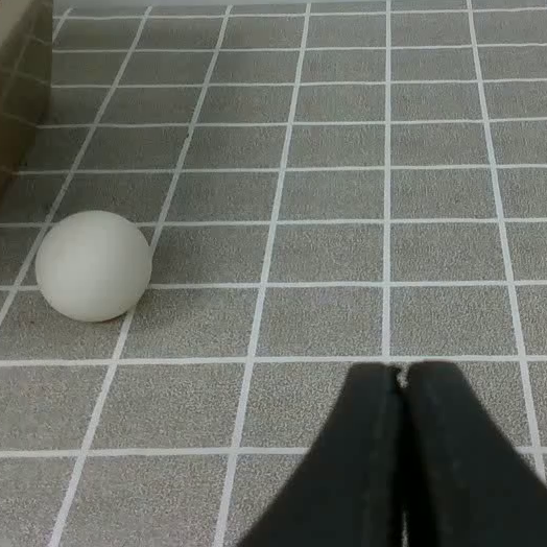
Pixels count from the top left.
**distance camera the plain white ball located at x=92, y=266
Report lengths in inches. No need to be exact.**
13

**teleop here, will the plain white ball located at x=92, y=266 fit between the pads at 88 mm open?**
yes

